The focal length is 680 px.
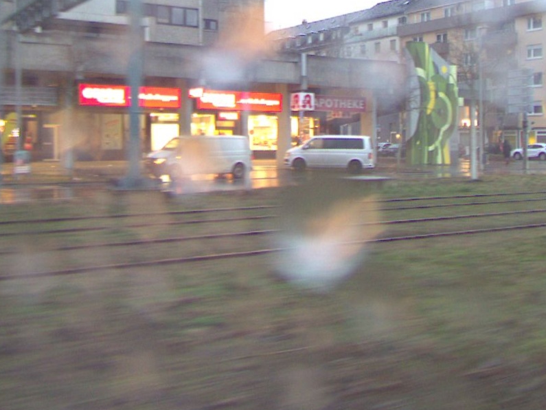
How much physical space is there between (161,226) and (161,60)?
2732 centimetres

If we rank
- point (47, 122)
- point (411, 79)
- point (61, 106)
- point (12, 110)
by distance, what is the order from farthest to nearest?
point (411, 79), point (47, 122), point (61, 106), point (12, 110)

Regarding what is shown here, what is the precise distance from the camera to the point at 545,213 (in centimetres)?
1249

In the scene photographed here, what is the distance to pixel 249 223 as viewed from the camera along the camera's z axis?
10.6m

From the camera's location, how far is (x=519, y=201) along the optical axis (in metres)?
14.7

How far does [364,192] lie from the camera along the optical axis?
660 inches

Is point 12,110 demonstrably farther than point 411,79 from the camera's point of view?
No

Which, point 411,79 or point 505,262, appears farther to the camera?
point 411,79

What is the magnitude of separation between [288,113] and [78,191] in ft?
93.3

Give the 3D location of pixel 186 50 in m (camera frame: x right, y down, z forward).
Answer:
(-4.82, -8.21, 36.72)

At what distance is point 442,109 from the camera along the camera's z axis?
4970 cm

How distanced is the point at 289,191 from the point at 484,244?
8.62 metres

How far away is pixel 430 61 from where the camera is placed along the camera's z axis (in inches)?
1926

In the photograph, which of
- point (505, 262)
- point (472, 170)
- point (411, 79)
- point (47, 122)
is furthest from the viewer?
point (411, 79)

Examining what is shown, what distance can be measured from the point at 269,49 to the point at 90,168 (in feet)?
45.8

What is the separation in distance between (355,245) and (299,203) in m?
5.23

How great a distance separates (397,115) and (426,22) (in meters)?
44.1

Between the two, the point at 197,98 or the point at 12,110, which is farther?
the point at 197,98

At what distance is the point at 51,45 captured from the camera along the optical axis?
1271 inches

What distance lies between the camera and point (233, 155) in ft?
104

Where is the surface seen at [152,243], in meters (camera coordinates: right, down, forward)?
(-1.54, 0.46, 8.60)

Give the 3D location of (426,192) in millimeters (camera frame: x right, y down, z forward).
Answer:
(3671, -318, 16909)

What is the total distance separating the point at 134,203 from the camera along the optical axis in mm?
13354
